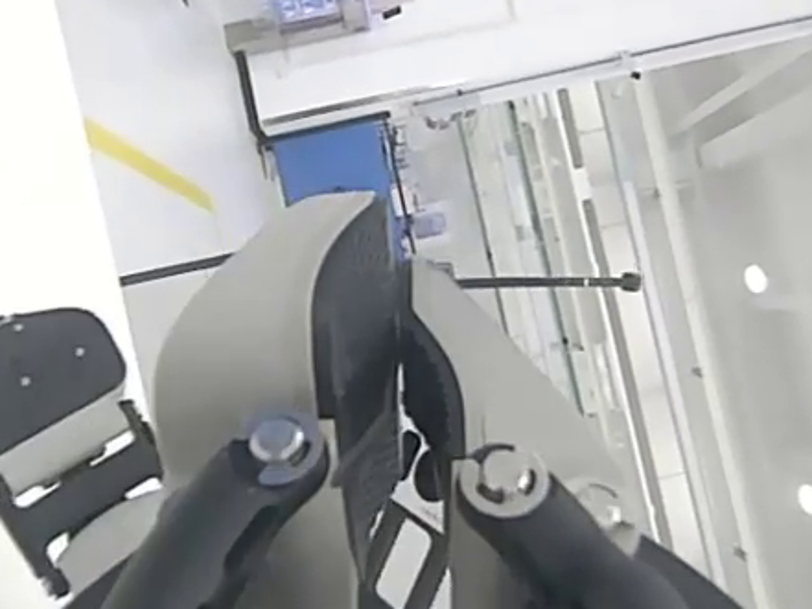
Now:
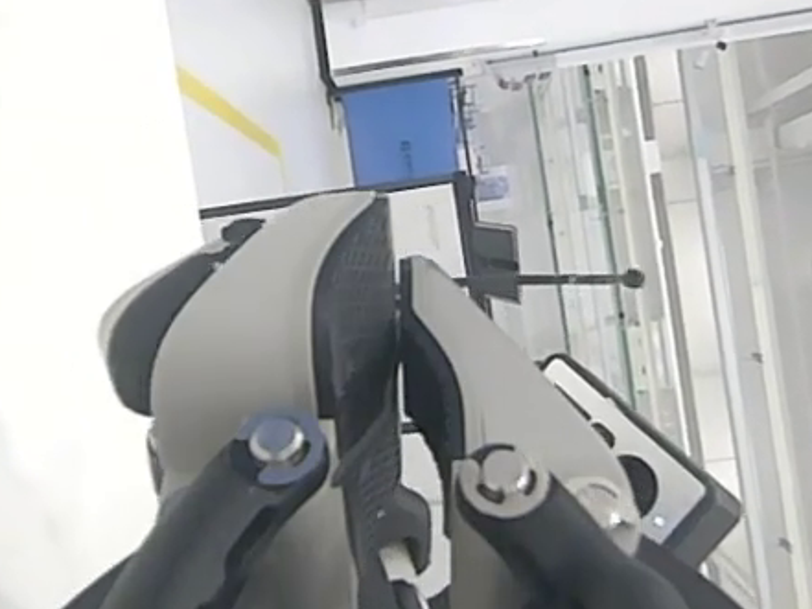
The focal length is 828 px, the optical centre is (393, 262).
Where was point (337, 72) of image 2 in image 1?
[266, 122]
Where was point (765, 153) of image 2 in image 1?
[687, 173]
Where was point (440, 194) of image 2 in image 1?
hidden
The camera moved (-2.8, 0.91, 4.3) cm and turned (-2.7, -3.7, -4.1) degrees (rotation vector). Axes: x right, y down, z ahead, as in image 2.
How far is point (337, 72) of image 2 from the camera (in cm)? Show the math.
In image 1: (266, 122)
Lens distortion: small
Without the rotation = (266, 122) rotated by (2.7, 3.7, 4.1) degrees = (331, 76)
Parallax in x = 331 − 337 = -6 px, too small to triangulate
Depth ≈ 475.2 cm
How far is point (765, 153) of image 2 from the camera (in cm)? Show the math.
In image 1: (687, 173)
Lens distortion: small
Without the rotation = (687, 173) rotated by (2.7, 3.7, 4.1) degrees = (758, 154)
Parallax in x = 758 − 765 = -7 px, too small to triangulate
Depth ≈ 492.4 cm
